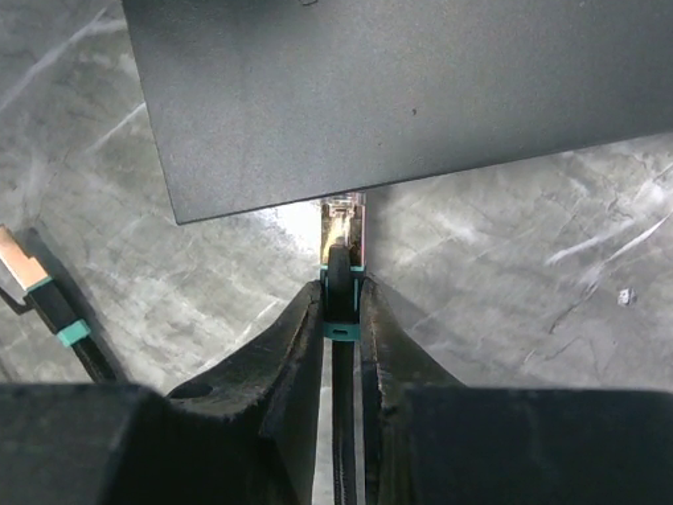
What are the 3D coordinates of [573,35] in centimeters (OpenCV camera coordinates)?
(5.1, -4.7, 10.7)

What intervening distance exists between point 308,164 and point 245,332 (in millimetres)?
65

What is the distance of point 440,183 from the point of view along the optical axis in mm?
143

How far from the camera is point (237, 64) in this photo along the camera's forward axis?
0.124m

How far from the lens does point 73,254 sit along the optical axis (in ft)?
0.572

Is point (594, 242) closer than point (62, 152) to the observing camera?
Yes

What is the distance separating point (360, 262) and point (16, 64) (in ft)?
0.413

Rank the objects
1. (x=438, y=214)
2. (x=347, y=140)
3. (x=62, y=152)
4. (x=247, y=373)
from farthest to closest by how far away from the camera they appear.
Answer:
(x=62, y=152), (x=438, y=214), (x=347, y=140), (x=247, y=373)

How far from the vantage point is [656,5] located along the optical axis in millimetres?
102

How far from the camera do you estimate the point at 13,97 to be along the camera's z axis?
0.550 ft

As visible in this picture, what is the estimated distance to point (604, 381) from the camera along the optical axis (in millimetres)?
144

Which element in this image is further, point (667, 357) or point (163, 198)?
point (163, 198)

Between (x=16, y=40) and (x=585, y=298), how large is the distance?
0.188 metres

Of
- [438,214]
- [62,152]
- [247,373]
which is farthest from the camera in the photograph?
[62,152]

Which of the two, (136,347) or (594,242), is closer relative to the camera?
(594,242)

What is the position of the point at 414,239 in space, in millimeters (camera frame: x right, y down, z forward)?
(22, -4, 148)

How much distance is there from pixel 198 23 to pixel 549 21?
0.264 ft

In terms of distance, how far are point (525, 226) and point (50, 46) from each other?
0.153 m

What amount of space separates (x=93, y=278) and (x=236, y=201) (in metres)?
0.072

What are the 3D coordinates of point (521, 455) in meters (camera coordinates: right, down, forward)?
(0.011, 0.012, 0.031)

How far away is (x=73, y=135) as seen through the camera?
0.543ft

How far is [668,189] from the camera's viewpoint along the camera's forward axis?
130mm

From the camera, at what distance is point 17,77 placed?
166 mm
